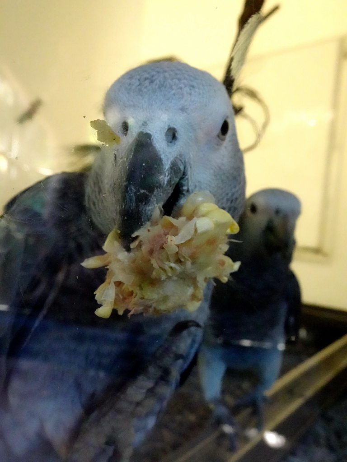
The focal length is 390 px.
The distance from the camera to the spot at pixel (x=173, y=164) is 19.6 cm.
The Euclidean distance from the second grey parrot near (x=254, y=305) to the spot at pixel (x=173, y=164) measures 22.1 cm.
Measured from the camera, the second grey parrot near (x=254, y=305) is 37.4 cm away.
The spot at pixel (x=127, y=354) and the spot at pixel (x=336, y=128) differ in depth, and the closer of them is the spot at pixel (x=127, y=354).
